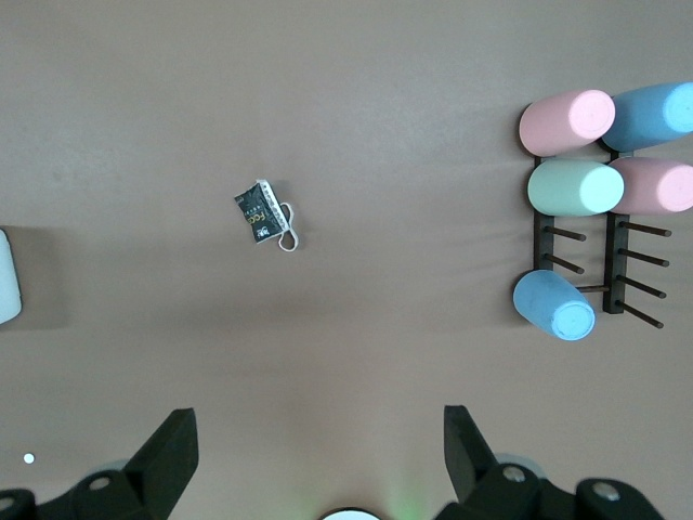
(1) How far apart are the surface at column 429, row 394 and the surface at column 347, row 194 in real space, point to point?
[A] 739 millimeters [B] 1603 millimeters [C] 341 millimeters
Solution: C
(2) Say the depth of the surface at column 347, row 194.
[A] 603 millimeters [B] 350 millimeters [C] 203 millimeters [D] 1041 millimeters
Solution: A
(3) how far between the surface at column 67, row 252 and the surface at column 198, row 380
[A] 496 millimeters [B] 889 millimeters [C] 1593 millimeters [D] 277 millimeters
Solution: D
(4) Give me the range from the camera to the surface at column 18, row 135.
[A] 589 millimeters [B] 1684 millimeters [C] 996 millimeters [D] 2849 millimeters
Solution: A
